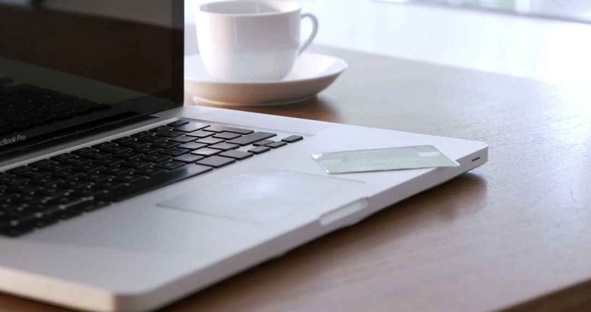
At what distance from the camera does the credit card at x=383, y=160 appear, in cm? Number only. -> 68.9
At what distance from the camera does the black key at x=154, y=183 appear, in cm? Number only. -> 65.7
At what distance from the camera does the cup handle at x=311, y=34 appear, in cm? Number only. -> 101.0
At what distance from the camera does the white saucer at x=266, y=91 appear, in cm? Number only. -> 90.7
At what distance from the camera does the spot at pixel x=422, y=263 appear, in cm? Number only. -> 59.9
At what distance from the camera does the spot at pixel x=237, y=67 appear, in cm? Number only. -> 92.2
